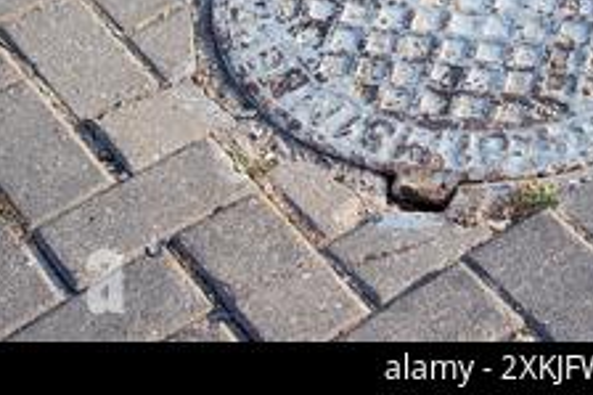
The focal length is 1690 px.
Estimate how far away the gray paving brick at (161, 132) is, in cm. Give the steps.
Edges: (115, 147), (212, 102)
Physical size ≈ 19.5 cm
Apparent size = sqrt((212 - 115)^2 + (147 - 102)^2) = 107 px
Depth = focal length * physical size / apparent size = 1690 * 19.5 / 107 = 308.0 cm
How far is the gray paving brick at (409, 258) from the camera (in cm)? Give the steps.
Edges: (376, 299), (490, 233)
Physical size ≈ 22.1 cm
Apparent size = sqrt((490 - 376)^2 + (299 - 233)^2) = 132 px
Depth = focal length * physical size / apparent size = 1690 * 22.1 / 132 = 282.9 cm
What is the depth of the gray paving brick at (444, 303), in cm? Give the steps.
Edges: (351, 332), (521, 332)
Physical size ≈ 27.5 cm
Apparent size = 521 - 351 = 170 px
Depth = focal length * physical size / apparent size = 1690 * 27.5 / 170 = 273.4 cm
